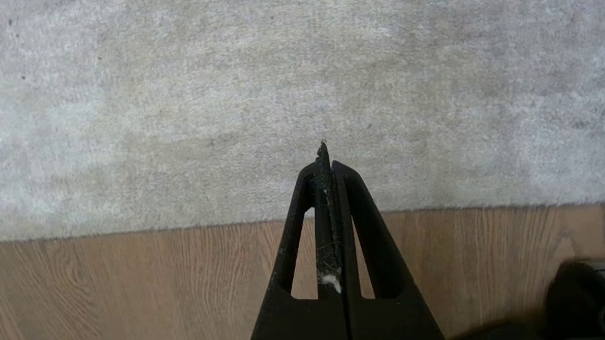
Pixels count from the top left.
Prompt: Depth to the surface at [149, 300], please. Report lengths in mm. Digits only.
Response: 574

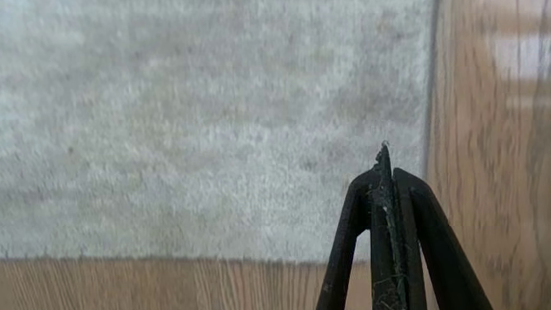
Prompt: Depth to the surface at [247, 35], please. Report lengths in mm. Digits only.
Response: 494

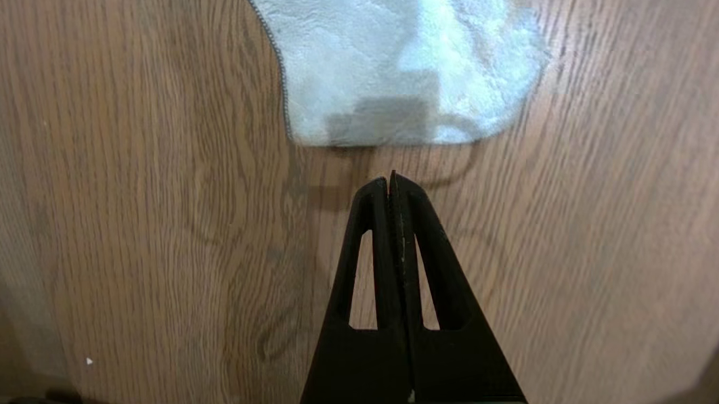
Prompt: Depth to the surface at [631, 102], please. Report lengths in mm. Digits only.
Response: 295

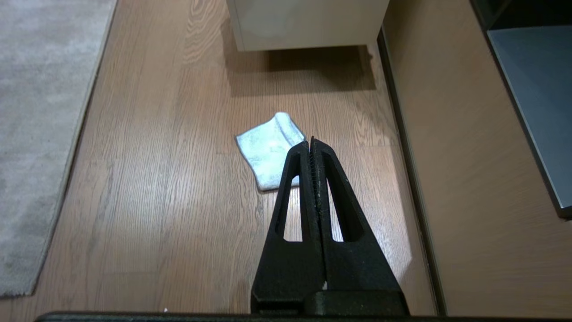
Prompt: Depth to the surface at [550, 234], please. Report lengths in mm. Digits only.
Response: 333

